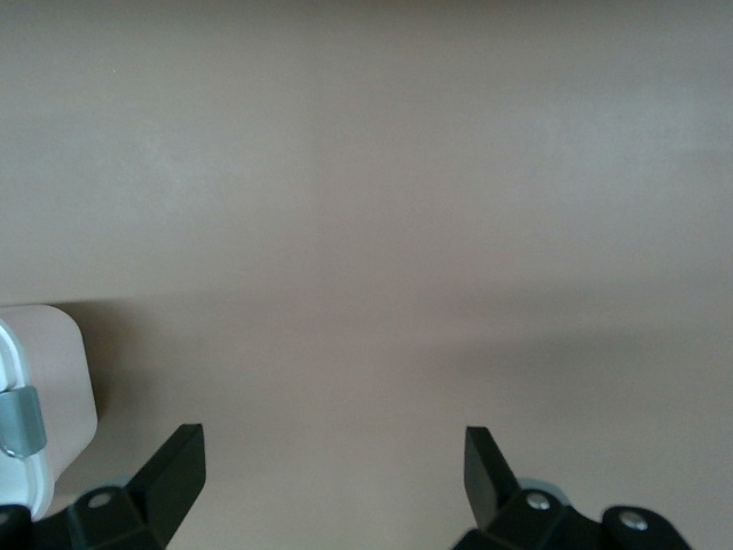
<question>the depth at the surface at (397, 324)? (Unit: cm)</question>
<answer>56.9 centimetres</answer>
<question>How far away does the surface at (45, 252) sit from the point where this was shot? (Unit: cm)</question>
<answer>54.0 centimetres</answer>
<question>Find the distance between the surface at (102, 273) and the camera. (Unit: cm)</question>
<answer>54.6 centimetres</answer>
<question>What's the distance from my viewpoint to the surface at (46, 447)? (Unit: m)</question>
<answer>0.442 metres</answer>
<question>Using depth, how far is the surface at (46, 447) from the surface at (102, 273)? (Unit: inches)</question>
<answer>8.1 inches</answer>
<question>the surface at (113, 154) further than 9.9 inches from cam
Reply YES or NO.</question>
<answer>YES</answer>
